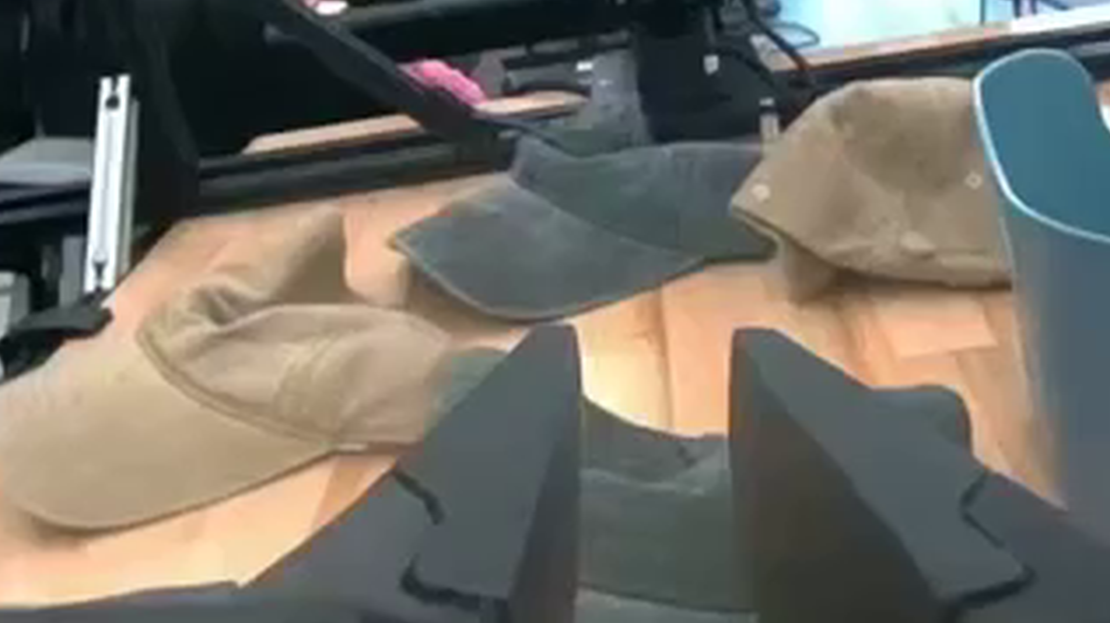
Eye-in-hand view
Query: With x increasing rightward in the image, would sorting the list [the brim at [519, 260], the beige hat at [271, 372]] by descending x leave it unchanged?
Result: Yes
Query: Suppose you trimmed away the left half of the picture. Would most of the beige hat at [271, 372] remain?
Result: No
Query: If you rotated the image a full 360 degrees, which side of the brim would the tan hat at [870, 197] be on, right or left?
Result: Right
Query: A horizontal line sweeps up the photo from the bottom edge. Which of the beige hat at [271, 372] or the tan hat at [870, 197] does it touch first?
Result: The beige hat
